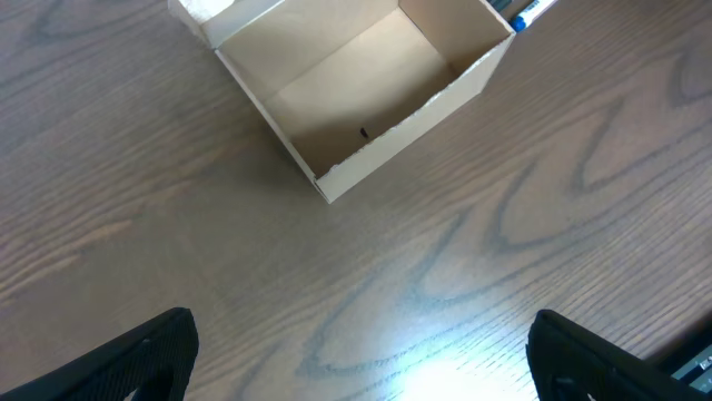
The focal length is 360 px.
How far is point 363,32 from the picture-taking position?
1.262ft

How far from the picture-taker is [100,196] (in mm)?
370

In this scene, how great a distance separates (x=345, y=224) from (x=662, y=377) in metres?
0.299

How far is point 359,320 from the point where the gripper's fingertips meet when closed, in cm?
25.3

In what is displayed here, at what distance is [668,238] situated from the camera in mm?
336

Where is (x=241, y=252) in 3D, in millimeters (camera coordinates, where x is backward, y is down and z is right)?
(-353, 50, -114)

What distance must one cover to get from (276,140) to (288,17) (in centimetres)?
11.9

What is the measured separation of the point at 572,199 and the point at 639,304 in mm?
110

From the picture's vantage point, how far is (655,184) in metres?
0.345

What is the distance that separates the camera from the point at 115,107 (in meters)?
0.387

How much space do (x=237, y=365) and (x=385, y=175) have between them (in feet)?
0.748

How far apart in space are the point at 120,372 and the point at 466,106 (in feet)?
1.185

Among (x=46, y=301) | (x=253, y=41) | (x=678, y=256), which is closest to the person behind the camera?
(x=253, y=41)

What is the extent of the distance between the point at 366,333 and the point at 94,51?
42.5 cm

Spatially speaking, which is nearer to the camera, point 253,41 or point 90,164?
point 253,41

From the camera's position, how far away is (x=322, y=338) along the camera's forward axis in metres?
0.335

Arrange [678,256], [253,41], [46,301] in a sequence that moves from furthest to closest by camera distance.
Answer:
[46,301]
[678,256]
[253,41]

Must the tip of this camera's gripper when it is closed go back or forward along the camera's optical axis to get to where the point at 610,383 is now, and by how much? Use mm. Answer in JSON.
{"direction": "back", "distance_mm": 30}

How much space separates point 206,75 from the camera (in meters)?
0.388

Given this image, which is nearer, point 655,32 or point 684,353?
point 684,353

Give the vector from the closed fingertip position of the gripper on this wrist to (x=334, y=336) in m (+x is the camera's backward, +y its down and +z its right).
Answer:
(-0.239, 0.092, -0.022)

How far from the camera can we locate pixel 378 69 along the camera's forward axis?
378mm

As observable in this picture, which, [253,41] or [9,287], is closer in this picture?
[253,41]

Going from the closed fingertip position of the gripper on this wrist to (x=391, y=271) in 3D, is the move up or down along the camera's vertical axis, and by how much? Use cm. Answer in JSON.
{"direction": "down", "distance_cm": 3.2}

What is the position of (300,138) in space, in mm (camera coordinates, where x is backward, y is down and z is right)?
(-369, -64, -59)

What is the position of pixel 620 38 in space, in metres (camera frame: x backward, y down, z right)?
(-0.373, -0.170, 0.273)

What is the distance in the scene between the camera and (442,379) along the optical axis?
0.324m
